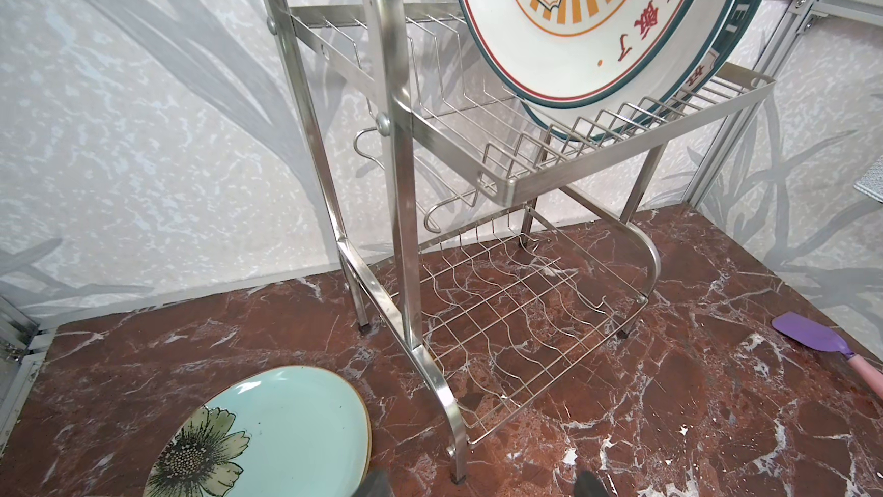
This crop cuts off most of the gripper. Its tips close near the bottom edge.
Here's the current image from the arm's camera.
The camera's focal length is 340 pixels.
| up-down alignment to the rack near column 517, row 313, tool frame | Down: 17.2cm. |
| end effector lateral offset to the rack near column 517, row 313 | Right: 5.3cm. |
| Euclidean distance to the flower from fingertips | 39.9cm. |
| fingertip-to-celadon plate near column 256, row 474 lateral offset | Left: 23.1cm. |
